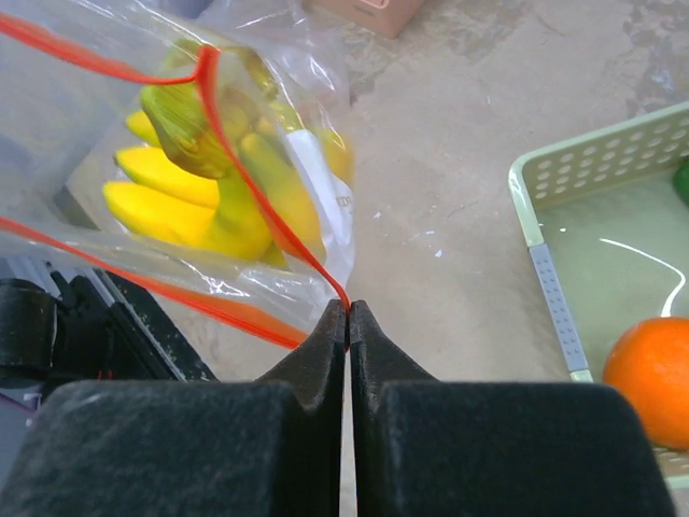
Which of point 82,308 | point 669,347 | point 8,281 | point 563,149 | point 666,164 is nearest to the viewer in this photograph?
point 669,347

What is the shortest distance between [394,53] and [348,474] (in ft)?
1.454

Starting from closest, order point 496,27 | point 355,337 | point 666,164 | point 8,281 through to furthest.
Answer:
point 355,337
point 666,164
point 8,281
point 496,27

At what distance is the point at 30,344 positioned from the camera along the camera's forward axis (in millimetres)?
357

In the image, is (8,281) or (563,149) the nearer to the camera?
(563,149)

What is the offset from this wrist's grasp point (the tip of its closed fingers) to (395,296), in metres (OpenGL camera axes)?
(0.040, -0.013, -0.229)

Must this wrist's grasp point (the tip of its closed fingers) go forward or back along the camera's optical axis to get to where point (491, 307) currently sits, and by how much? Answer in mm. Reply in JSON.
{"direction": "forward", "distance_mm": 198}

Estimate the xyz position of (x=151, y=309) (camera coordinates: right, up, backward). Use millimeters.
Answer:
(-225, -51, -472)

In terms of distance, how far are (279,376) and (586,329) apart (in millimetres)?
305

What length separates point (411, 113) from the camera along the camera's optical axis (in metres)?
0.422

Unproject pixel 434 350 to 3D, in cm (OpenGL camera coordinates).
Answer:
(6.9, -7.2, -35.5)

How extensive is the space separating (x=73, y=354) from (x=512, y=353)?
0.410 m

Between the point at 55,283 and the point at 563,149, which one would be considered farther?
the point at 55,283

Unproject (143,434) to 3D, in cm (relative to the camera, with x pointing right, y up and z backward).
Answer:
(-1.6, -1.3, -3.2)

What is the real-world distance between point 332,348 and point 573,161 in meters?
0.269

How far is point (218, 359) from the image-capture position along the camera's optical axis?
42.5 centimetres

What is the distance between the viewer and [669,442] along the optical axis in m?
0.244

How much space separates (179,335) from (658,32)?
53.4 centimetres

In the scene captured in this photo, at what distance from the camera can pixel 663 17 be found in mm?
362

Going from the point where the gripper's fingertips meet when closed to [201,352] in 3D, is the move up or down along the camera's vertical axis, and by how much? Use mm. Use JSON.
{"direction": "down", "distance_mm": 75}

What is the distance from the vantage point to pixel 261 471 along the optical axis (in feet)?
0.102

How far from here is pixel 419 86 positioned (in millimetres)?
427

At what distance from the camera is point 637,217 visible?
1.068 feet

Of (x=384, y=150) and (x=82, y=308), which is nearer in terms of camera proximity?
(x=384, y=150)

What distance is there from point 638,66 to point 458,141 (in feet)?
0.528

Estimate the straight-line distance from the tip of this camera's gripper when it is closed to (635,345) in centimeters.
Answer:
20.8

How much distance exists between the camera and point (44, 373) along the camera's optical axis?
373mm
